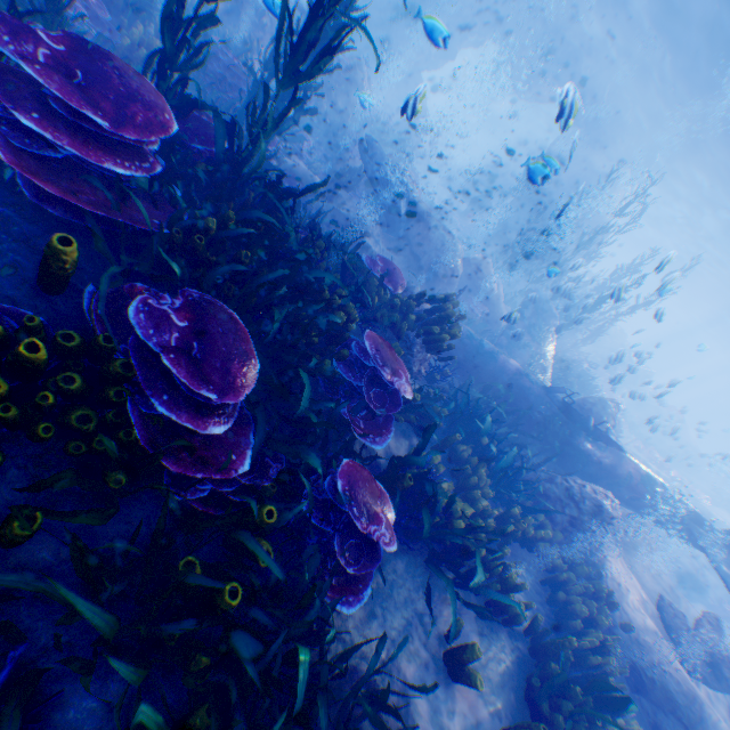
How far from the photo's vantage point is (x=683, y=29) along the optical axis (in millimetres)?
15023

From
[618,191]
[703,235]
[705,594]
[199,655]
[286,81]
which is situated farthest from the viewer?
[703,235]

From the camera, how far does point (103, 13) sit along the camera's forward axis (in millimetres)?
6961

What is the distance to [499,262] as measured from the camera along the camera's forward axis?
978 inches

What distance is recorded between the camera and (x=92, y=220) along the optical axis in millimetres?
3082

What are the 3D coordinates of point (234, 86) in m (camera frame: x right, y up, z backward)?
(-3.23, 6.89, -9.02)

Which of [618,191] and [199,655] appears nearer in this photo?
[199,655]

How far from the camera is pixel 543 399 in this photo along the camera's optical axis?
9.66 metres

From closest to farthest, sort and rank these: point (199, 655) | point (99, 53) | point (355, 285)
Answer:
point (199, 655) → point (99, 53) → point (355, 285)

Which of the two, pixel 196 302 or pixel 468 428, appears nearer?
pixel 196 302

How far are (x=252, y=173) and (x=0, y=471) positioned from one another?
3.87 m

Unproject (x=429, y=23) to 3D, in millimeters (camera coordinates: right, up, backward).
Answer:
(1064, 5638, -6023)

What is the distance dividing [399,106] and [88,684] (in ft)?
111

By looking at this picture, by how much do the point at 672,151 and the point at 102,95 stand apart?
104ft

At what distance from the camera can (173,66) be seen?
4.03 metres

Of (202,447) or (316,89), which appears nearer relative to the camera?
(202,447)

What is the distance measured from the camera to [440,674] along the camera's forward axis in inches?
161

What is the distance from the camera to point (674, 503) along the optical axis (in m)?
9.60

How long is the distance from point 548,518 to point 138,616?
24.4 feet

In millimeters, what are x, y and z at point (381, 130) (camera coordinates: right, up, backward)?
(840, 11911, -18547)

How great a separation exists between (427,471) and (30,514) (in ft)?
12.5

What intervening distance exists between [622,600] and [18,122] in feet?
35.7

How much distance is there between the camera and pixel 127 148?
320 cm
